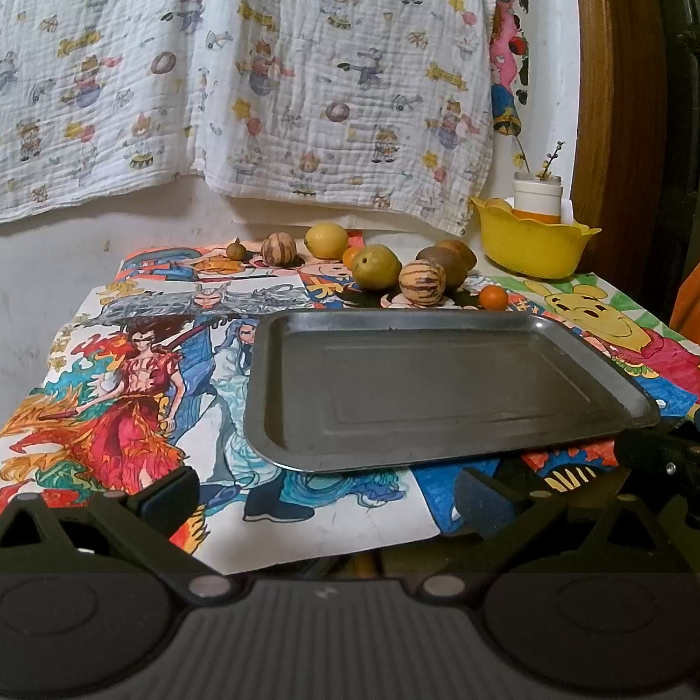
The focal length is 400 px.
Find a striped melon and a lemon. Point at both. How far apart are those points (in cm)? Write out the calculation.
Striped melon: pixel (423, 278), depth ~ 40.4 cm
Lemon: pixel (324, 239), depth ~ 54.3 cm
Difference in the image plane ~ 13.8 cm
Depth difference = 54.3 - 40.4 = 13.9 cm
Distance = sqrt(difference in the image plane**2 + depth difference**2) = sqrt(13.8**2 + 13.9**2) = 19.6 cm
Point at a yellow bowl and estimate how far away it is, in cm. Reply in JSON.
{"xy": [527, 246], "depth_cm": 51.5}
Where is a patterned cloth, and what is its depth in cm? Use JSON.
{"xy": [67, 103], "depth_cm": 38.9}
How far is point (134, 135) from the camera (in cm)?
43.4
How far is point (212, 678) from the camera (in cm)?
3.8
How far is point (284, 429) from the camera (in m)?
0.239
